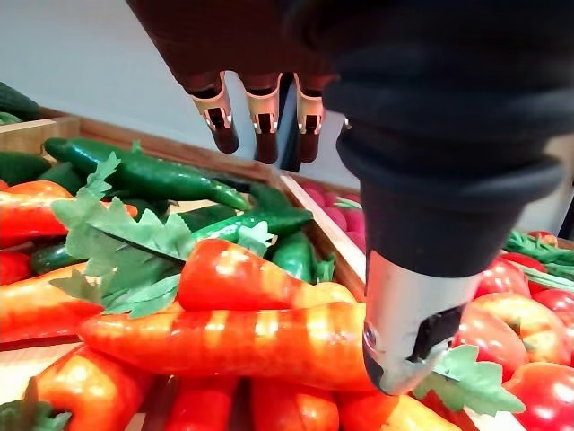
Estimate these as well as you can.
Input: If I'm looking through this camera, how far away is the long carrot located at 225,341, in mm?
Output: 119 millimeters
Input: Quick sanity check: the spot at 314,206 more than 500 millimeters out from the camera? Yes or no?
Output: no
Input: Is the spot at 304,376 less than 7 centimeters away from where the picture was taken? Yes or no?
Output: no
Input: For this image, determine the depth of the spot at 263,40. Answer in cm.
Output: 7.1 centimeters
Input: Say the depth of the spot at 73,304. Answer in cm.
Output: 14.8 centimeters
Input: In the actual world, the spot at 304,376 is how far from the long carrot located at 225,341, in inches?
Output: 1.5 inches
